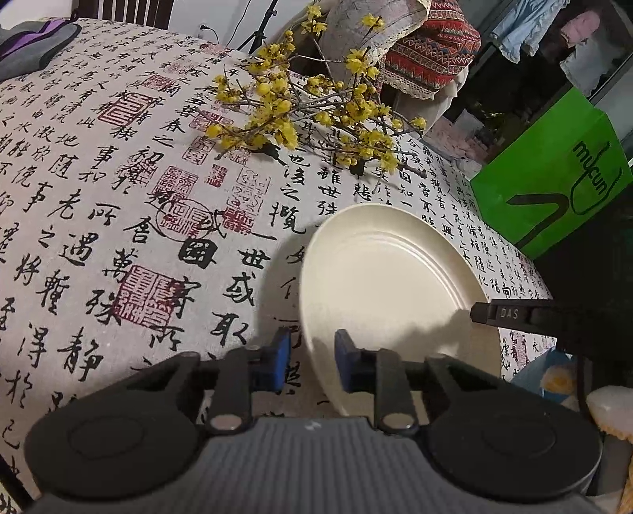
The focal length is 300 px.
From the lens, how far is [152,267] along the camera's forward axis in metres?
0.157

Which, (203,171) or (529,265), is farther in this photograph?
(529,265)

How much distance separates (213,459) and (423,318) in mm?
205

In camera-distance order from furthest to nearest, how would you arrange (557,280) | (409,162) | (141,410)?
(557,280)
(409,162)
(141,410)

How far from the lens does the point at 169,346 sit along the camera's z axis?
0.141 metres

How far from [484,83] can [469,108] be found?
49.4 centimetres

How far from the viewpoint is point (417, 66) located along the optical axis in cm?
67.3

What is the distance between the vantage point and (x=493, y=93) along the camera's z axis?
8.254 feet

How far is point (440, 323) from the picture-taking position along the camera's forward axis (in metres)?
0.226

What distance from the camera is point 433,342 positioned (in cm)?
21.3

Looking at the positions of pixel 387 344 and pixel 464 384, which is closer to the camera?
pixel 464 384

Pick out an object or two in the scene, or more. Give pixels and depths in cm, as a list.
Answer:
- cream plate (388, 285): 22.2 cm
- calligraphy tablecloth (118, 197): 16.5 cm

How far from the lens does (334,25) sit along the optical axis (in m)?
0.613

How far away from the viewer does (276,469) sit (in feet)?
0.148

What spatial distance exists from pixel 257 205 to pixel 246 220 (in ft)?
0.057

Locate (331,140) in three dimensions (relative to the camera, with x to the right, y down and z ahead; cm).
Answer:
(2.0, -13.7, 30.8)

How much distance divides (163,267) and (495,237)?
17.67 inches

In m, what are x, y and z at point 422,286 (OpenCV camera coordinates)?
(0.091, 0.019, 0.238)
